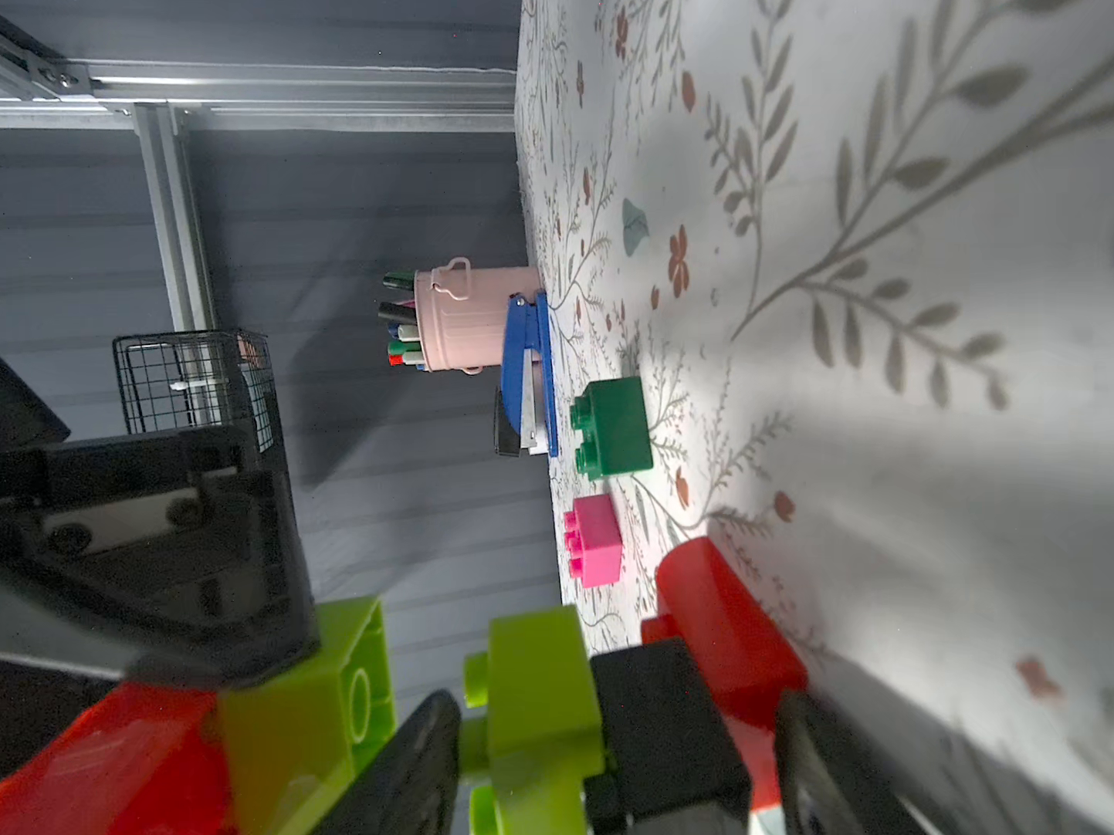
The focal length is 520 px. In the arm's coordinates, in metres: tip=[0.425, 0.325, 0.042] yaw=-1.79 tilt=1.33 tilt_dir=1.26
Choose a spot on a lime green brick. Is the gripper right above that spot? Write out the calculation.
Lime green brick: pixel (537, 830)
Where the gripper would land: (628, 720)
Offset right in the picture ≈ 0.008 m (measured parallel to the ground, though from here the point appears left of the landing spot)
Offset up in the picture ≈ -0.009 m
Picture right, in the arm's axes = (cos(yaw), sin(yaw)) = (cos(-1.79), sin(-1.79)) = (-0.217, -0.976)
Picture up, in the arm's axes = (-sin(yaw), cos(yaw)) = (0.976, -0.217)
Move = offset right · picture right + offset up · picture up = 0.008 · (-0.217, -0.976) + (-0.009) · (0.976, -0.217) = (-0.011, -0.006) m
Goal = tip + move = (0.425, 0.325) + (-0.011, -0.006) = (0.414, 0.319) m
Distance to move = √((-0.011)² + (-0.006)²) = 0.013 m
Lined up (within 0.02 m)? 0.013 < 0.02, so yes
